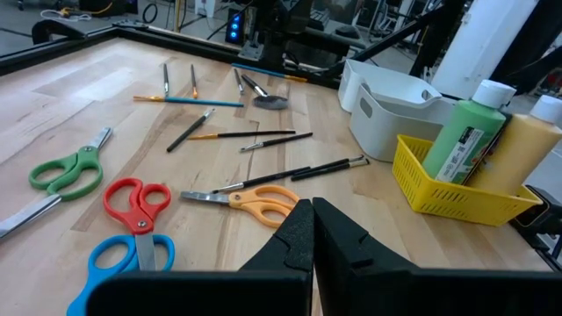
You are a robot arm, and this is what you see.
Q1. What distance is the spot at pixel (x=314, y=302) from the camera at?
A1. about 8.9 inches

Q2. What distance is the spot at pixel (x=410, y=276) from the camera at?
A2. about 1.4 inches

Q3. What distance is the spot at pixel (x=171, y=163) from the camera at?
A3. about 12.8 inches

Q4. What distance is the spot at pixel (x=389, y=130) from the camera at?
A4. about 16.3 inches

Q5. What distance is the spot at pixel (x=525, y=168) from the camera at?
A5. about 12.4 inches

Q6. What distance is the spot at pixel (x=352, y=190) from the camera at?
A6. about 14.3 inches

